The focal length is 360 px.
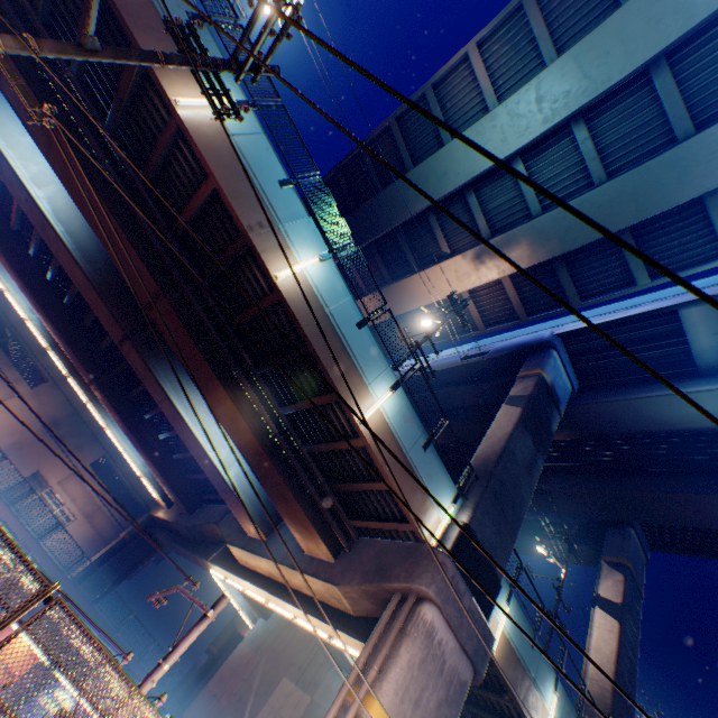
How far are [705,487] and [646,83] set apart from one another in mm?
21199

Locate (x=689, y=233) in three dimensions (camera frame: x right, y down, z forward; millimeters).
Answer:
(14854, -5624, 16141)

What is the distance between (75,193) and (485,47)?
18876 millimetres

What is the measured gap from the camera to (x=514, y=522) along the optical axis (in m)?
14.8

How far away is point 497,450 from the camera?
1559 centimetres

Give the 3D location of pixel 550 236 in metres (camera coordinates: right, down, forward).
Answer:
(9.49, -6.10, 17.81)

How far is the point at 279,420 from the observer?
523 inches

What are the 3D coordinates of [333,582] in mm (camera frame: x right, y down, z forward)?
(-878, 7788, 12492)

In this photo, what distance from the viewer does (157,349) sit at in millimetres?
16031

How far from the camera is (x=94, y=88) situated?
11070 millimetres

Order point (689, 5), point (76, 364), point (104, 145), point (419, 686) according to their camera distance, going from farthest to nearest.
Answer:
point (76, 364), point (689, 5), point (104, 145), point (419, 686)

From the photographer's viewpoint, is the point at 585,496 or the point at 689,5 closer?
the point at 689,5

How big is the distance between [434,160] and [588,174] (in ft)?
24.4

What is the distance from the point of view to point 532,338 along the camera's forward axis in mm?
23266

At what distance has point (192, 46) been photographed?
22.1 feet

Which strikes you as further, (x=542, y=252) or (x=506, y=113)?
(x=542, y=252)

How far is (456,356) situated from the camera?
90.8 feet

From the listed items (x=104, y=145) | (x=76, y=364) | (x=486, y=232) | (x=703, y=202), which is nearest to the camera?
(x=104, y=145)

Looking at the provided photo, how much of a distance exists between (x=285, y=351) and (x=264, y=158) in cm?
596

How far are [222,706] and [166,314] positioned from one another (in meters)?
25.6

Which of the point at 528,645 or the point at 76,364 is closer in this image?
the point at 528,645

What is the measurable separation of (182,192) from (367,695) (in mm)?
14954

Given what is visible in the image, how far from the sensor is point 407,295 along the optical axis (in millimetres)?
24375
